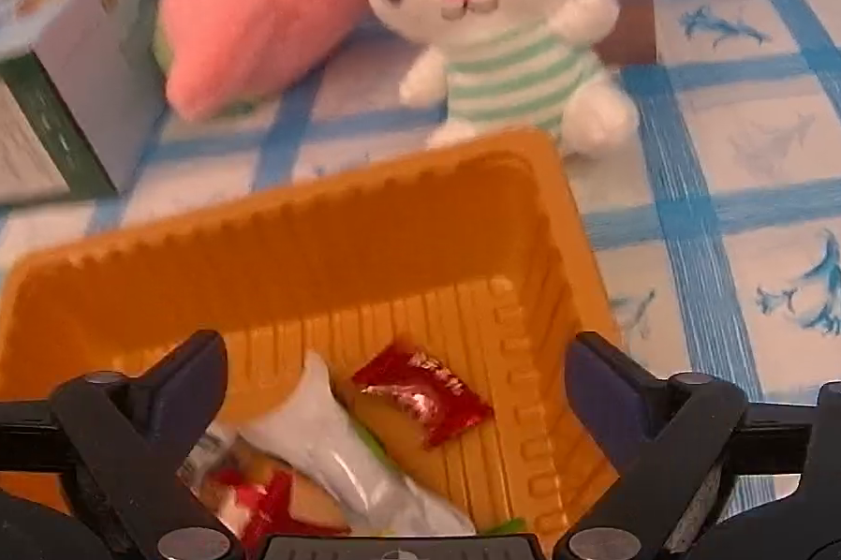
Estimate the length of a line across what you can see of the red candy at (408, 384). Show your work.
True size: about 5.0 cm
Opposite edges: (373, 356), (467, 431)
Size in the image = sqrt((467 - 373)^2 + (431 - 356)^2) = 120 px
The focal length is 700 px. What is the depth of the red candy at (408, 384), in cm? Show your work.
Depth = focal length * true size / size in the image = 700 * 5.0 / 120 = 29.2 cm
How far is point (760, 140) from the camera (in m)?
0.342
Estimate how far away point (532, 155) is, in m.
0.279
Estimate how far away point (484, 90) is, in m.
0.339
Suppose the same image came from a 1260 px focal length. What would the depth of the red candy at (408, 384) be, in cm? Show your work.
Depth = focal length * true size / size in the image = 1260 * 5.0 / 120 = 52.5 cm
